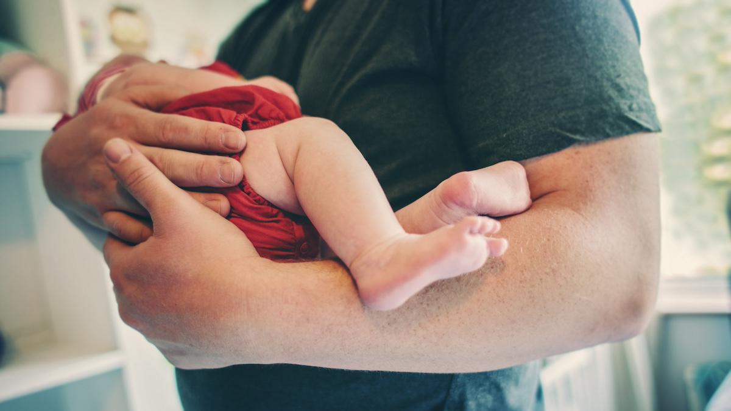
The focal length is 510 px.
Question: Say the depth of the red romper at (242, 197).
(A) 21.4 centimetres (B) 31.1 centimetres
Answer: (B) 31.1 centimetres

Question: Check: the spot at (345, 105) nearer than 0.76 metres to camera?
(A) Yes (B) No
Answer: (A) Yes

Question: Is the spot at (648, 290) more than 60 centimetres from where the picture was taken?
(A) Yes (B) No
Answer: (B) No

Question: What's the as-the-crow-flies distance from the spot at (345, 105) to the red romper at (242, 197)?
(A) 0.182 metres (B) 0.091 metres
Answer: (B) 0.091 metres

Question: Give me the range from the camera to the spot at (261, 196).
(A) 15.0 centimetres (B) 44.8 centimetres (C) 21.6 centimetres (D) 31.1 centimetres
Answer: (D) 31.1 centimetres

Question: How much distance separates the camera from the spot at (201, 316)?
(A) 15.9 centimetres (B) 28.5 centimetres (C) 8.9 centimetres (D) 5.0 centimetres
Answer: (B) 28.5 centimetres

